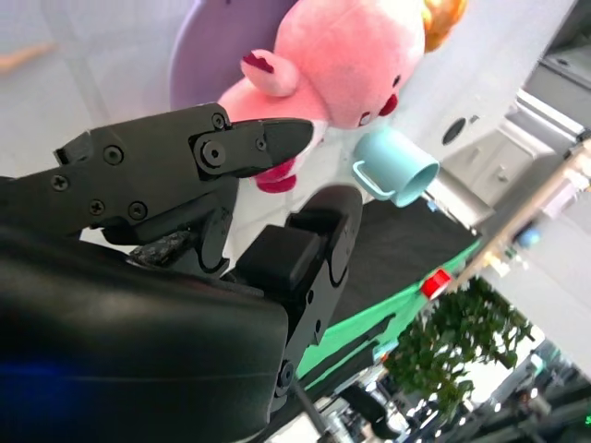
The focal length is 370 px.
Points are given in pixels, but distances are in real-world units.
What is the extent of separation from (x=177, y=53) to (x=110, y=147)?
227 millimetres

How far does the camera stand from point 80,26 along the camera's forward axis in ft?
0.734

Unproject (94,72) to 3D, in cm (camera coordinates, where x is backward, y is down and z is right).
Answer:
(-24.7, -10.4, -14.0)

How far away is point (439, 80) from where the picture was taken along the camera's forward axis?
1.728ft

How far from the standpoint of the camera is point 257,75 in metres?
0.219

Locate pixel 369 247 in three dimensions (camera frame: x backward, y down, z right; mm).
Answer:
(-1008, 65, 198)

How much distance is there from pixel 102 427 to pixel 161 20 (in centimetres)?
26.8

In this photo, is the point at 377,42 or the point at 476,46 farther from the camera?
the point at 476,46

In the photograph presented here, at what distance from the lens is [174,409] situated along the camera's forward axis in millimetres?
65

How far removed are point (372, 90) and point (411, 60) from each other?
3.6 centimetres

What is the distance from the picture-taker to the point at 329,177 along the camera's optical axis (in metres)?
0.541

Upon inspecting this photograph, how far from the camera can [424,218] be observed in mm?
1096

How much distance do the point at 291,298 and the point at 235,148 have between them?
4.7cm

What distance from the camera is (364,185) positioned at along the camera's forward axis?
487 millimetres

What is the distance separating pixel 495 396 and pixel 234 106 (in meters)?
4.084

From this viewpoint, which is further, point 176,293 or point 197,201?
point 197,201

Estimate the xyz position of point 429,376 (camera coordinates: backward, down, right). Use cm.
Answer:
(-374.2, 157.4, 136.3)

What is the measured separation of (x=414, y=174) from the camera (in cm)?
44.1

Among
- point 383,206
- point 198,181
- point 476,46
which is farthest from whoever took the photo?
point 383,206

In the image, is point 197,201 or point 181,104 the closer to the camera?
point 197,201

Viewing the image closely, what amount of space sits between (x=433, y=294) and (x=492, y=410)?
10.642ft

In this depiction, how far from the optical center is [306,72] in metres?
0.247

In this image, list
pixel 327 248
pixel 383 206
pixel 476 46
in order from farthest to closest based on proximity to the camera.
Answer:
pixel 383 206
pixel 476 46
pixel 327 248
